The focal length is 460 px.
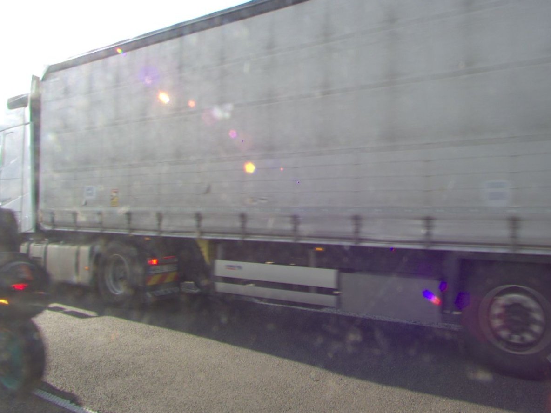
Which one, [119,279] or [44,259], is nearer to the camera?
[44,259]

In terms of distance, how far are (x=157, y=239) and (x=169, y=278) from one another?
1306 mm

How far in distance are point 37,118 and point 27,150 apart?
637 millimetres

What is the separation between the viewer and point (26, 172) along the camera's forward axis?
30.0 ft

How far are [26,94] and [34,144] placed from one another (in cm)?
97

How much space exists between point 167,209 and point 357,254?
285 centimetres

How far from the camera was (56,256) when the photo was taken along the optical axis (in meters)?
3.70

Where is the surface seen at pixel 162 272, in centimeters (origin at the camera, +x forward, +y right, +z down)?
(665, -156, 88)

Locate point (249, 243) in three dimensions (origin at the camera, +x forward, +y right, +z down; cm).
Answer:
(617, -33, 47)

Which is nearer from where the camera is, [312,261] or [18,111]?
[312,261]

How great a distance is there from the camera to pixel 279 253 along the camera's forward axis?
600cm

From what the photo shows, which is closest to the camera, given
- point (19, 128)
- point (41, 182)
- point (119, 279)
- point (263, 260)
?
point (263, 260)

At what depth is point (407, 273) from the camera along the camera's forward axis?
4.75 meters

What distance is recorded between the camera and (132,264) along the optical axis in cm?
741

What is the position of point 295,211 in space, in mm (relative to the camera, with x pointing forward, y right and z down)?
(5185, 240, 56)

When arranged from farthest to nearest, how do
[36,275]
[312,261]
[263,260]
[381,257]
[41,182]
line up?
[41,182] > [263,260] > [312,261] > [381,257] > [36,275]

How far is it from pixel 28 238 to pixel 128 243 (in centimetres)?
459

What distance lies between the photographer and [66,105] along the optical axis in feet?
27.0

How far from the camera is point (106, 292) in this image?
28.3 feet

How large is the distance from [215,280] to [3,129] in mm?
5805

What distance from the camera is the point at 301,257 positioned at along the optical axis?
5.75 metres

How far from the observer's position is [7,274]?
145 inches

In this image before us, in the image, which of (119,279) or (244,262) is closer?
(244,262)
